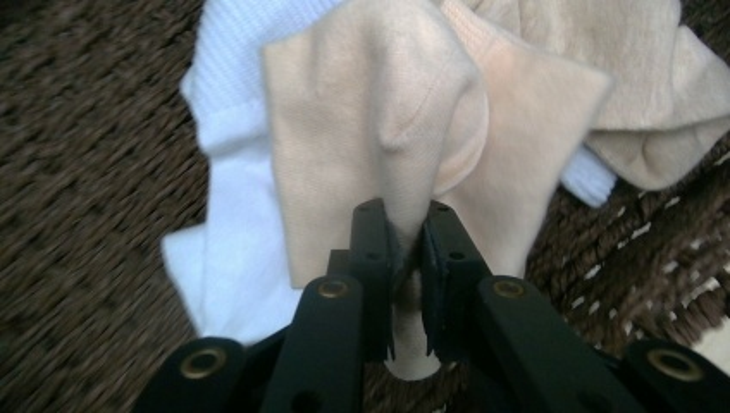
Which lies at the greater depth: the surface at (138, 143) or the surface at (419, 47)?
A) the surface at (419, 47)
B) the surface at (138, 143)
B
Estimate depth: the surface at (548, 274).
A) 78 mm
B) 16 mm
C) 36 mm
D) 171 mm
D
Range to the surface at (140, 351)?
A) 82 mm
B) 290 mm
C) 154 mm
C
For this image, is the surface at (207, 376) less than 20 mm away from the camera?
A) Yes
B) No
B
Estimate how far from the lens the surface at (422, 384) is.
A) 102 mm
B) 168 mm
B
